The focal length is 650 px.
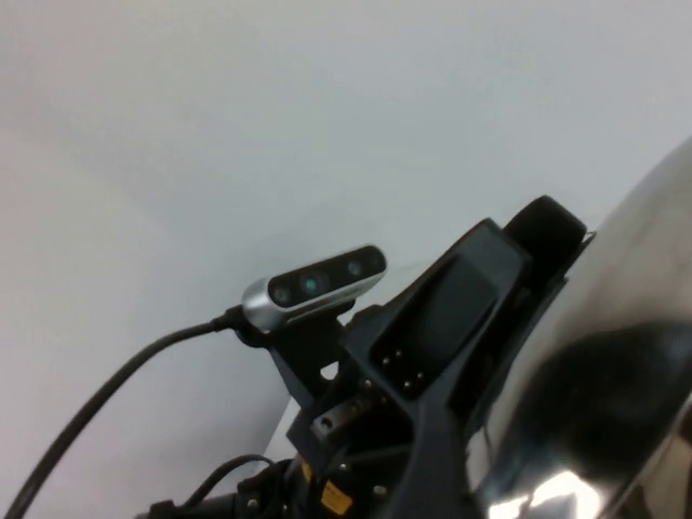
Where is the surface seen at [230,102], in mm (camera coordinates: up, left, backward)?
(207, 137, -793)

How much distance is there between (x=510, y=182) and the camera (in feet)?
2.454

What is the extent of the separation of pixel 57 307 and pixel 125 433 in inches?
9.17

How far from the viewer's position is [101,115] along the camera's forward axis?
82.0 cm

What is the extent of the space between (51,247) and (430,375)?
0.818 m

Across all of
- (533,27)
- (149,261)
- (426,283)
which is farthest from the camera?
(149,261)

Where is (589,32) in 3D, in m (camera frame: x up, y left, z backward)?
(0.208, -0.211, -0.569)

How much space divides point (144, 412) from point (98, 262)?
0.830ft

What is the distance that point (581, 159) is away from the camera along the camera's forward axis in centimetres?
68.4

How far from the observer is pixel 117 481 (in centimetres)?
110.9

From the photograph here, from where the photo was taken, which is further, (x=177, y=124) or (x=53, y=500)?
(x=53, y=500)

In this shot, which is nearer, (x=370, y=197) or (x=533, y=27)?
(x=533, y=27)

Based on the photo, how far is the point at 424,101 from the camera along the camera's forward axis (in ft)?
2.300

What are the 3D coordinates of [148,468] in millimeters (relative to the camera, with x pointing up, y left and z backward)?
(-328, 329, -1111)

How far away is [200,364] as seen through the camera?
1.008 metres

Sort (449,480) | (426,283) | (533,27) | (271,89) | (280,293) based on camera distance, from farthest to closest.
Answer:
1. (271,89)
2. (533,27)
3. (280,293)
4. (426,283)
5. (449,480)

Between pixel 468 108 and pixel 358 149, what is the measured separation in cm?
15.7

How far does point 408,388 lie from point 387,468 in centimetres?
3.4

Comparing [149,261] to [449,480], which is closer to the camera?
[449,480]

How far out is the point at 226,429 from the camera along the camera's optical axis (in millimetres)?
1103

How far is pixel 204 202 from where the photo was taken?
0.921m

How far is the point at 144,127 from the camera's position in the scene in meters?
0.832

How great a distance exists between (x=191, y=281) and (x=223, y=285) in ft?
0.159
